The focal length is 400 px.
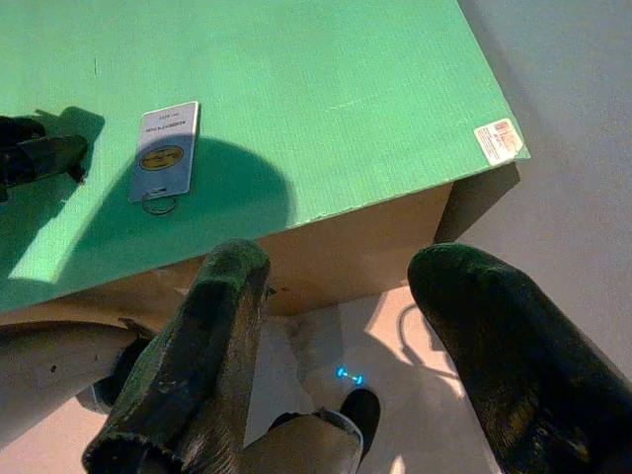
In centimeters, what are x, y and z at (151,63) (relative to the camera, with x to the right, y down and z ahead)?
(-13.6, -13.9, 32.2)

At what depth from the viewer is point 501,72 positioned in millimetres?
292

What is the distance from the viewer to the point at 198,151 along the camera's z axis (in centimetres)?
28.2

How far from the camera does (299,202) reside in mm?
254

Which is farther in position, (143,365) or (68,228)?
(68,228)

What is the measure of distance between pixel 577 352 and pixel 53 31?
462 millimetres

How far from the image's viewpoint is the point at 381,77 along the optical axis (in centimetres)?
27.4

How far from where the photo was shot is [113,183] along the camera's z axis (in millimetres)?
289

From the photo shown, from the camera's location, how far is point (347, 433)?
39.1 centimetres

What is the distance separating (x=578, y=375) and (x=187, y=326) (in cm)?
6.0

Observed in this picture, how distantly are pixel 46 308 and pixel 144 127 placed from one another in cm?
15.5

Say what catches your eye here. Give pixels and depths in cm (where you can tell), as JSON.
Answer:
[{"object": "card", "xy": [165, 149], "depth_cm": 28.5}, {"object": "brown box", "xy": [295, 266]}]

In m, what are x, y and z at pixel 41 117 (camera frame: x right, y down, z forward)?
(-0.228, -0.097, 0.325)

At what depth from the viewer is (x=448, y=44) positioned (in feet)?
0.90

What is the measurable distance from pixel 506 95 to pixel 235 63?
207 millimetres

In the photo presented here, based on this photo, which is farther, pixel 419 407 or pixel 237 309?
pixel 419 407

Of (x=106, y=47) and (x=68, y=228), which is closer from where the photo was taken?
(x=68, y=228)

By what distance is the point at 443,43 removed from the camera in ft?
0.90
